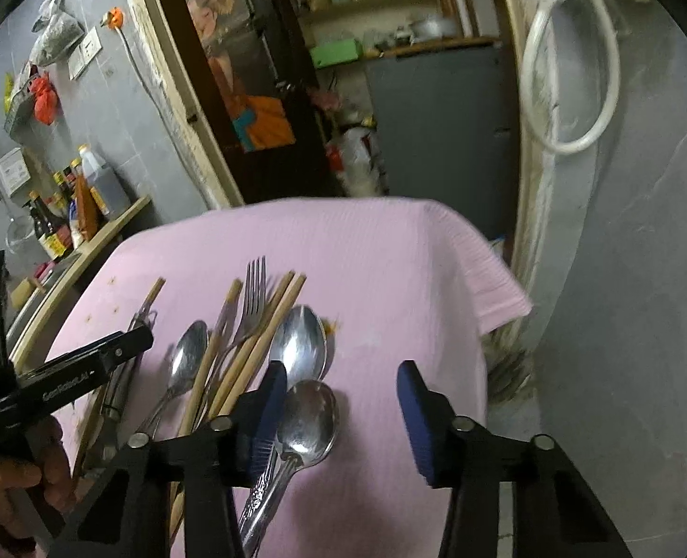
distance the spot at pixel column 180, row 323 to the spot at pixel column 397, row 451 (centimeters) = 19
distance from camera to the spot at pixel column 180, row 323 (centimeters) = 21
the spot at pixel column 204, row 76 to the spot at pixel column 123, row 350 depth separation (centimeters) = 37
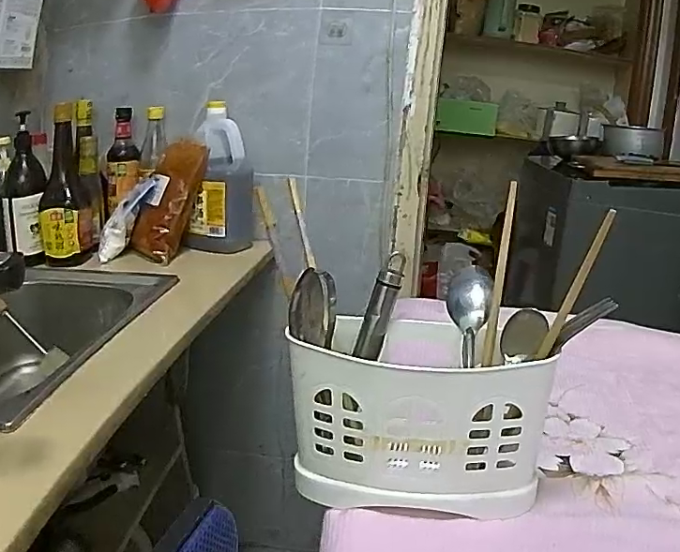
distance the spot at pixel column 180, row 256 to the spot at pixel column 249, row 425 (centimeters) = 41
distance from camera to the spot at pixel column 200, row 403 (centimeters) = 117
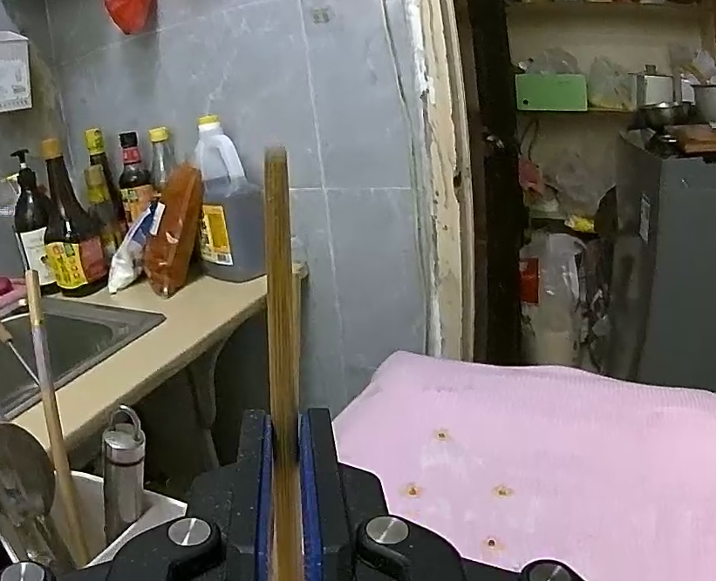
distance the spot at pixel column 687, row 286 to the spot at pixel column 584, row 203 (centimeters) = 88
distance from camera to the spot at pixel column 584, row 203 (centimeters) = 177
